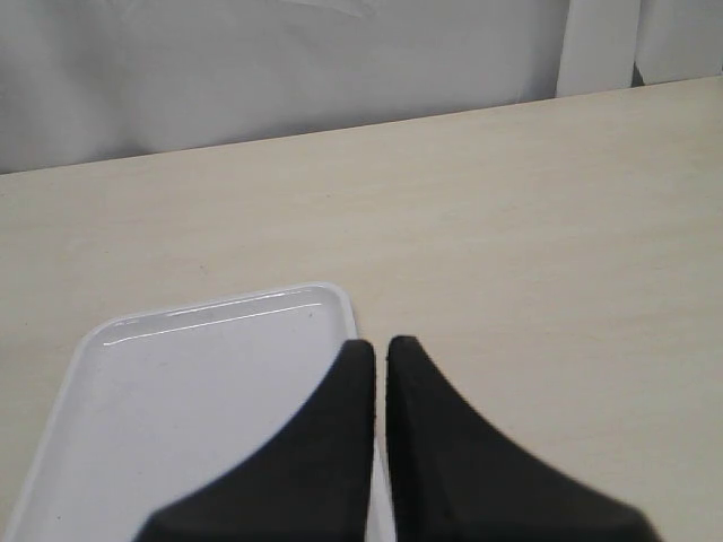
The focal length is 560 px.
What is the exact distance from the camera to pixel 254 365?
375 mm

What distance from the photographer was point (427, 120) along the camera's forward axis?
676mm

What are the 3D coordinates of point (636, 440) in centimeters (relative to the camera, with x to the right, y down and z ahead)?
(14.8, 10.3, 30.1)

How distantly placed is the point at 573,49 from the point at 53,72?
58.0 centimetres

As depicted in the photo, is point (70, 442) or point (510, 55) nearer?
point (70, 442)

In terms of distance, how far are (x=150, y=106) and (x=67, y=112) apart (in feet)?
0.313

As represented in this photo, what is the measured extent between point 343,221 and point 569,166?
23.0 cm

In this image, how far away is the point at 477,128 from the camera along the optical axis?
0.643m

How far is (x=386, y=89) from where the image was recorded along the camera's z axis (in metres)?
0.661

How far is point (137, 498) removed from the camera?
30.5 cm

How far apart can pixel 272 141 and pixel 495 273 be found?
0.356m

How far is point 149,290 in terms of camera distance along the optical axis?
455mm

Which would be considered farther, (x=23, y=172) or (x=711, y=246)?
(x=23, y=172)

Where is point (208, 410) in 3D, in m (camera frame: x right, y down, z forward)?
(-0.094, 0.101, 0.348)

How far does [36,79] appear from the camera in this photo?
0.622 m

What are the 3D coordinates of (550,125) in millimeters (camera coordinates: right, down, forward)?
(213, -136, 625)

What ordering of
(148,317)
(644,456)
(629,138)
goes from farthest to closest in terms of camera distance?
(629,138) > (148,317) > (644,456)

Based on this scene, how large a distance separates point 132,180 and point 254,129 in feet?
0.501

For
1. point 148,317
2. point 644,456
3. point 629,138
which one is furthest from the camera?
point 629,138

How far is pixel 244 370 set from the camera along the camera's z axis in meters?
0.372

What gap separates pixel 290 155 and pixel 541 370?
393mm

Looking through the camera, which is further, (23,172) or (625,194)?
(23,172)

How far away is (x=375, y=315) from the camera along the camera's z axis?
401 millimetres
